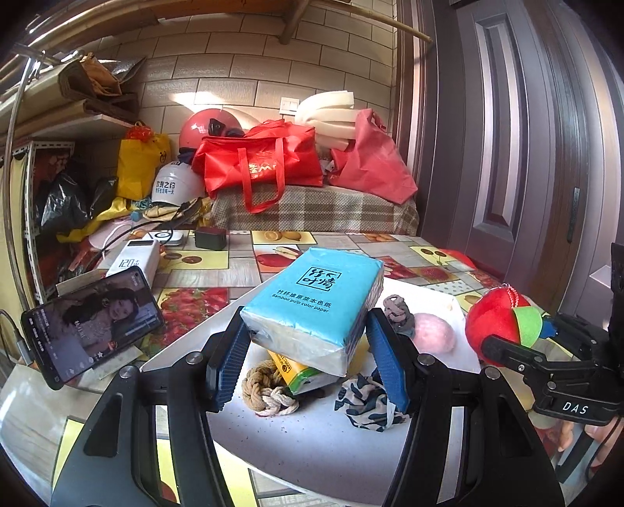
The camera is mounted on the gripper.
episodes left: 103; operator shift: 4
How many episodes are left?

There are 103 episodes left.

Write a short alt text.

Black gripper jaws holding a blue packet over a pale tray of small items on a patterned table.

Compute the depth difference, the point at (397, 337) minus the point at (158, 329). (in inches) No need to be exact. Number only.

-5

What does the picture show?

A black gripper holds a blue tissue pack above a white tray of small toys on a cluttered table, with a phone to the left and red bags behind.

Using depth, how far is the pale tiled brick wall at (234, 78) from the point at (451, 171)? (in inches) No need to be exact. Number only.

40

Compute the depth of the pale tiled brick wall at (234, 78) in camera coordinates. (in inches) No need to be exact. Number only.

32

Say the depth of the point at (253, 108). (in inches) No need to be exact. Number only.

35

